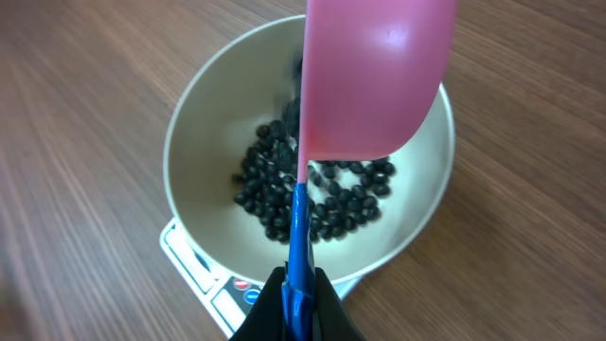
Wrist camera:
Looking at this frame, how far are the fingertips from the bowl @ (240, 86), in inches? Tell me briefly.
Measured from the fingertips, the bowl @ (240, 86) is 6.6 inches away.

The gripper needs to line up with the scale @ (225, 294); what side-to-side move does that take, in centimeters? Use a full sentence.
Seen from the wrist camera, the scale @ (225, 294) is offset from the fingertips by 5.9 centimeters left.

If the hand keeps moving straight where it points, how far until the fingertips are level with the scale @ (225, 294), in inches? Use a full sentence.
To be level with the scale @ (225, 294), the gripper must still advance 4.2 inches.

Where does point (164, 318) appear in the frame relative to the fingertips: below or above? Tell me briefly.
Point (164, 318) appears below the fingertips in the frame.

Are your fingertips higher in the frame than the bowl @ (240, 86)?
No.

